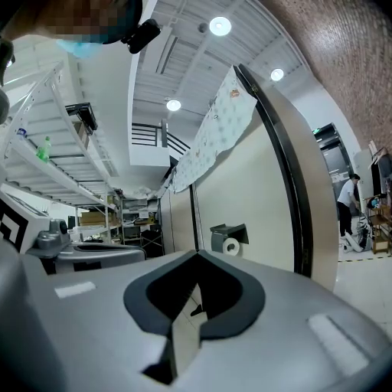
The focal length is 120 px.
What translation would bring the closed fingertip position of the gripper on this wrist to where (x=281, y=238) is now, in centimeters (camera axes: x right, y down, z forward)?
(28.2, 8.7, 20.7)

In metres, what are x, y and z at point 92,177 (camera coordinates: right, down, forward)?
(-1.666, -0.295, 1.502)

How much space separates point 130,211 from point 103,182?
61.99 inches

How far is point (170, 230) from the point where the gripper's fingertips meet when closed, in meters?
1.925

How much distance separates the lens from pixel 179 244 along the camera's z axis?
1.502 m

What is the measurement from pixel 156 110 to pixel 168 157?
112.70 inches

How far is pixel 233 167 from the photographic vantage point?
1.788ft

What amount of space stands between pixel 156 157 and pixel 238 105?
2.760 meters

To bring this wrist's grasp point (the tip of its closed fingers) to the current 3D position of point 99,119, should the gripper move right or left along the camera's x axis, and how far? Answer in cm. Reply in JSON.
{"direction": "left", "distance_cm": 135.3}

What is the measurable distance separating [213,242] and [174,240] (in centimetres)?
133.5

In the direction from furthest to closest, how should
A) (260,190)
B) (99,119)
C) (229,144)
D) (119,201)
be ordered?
(119,201), (99,119), (229,144), (260,190)

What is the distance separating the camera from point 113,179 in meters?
3.226

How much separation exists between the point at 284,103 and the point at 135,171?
3.246m

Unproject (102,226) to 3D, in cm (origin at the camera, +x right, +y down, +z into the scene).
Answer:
(-159.1, 51.9, 162.9)

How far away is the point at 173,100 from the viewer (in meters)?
3.397

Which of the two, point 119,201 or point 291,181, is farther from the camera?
point 119,201

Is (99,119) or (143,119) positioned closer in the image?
(99,119)

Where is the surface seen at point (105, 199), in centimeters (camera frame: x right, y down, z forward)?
(-165.5, 6.9, 180.6)

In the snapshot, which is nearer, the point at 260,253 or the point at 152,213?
the point at 260,253

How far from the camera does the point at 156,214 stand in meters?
3.415

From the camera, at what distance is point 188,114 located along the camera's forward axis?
4.439m

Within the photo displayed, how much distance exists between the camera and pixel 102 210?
174.1 centimetres

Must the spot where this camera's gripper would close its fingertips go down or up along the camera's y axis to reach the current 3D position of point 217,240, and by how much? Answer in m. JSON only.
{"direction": "down", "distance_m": 0.158}

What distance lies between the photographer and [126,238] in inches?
118.72

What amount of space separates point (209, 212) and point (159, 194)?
191.6 centimetres

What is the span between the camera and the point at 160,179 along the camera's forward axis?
11.644 ft

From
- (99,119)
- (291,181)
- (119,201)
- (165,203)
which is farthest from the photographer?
(119,201)
